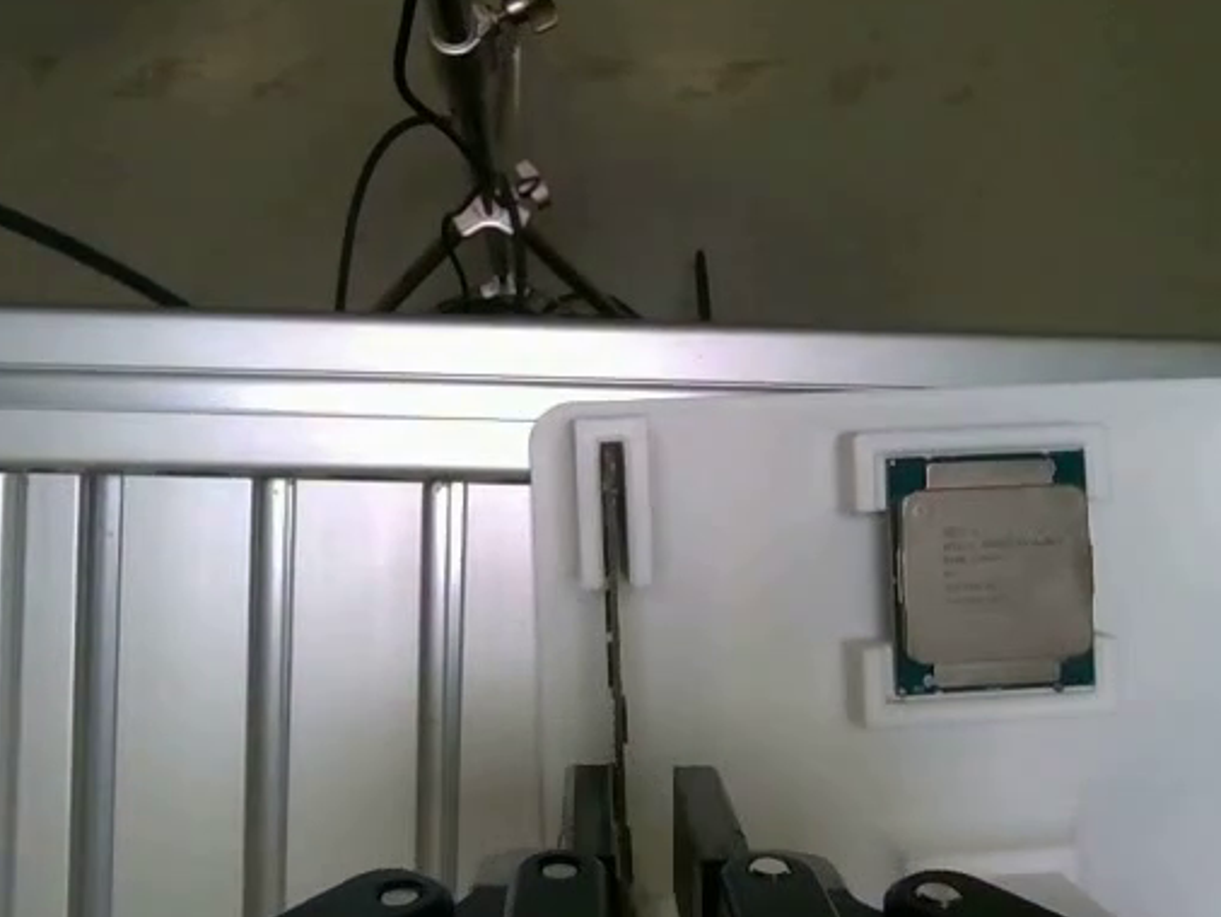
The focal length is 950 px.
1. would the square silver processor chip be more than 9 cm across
No
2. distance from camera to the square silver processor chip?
20.6 cm
